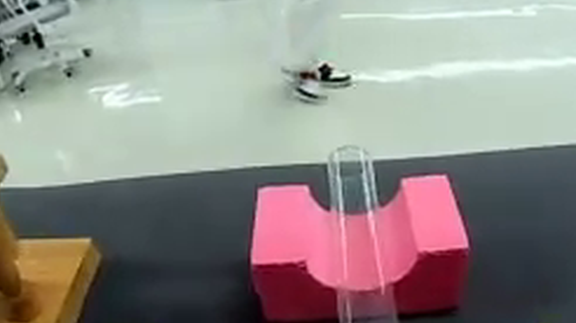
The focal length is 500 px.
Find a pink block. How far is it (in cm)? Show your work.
Pixel: (422, 230)
Edge pixels: (251, 257), (468, 241)
Span in pixels = sqrt((468 - 251)^2 + (257 - 241)^2) = 218 px
Physical span: about 7.9 cm
Distance from the camera = focal length * physical span / span in pixels = 500 * 7.9 / 218 = 18.1 cm
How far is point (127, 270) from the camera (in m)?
0.22
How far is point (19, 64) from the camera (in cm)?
265.3
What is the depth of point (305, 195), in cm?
20.0
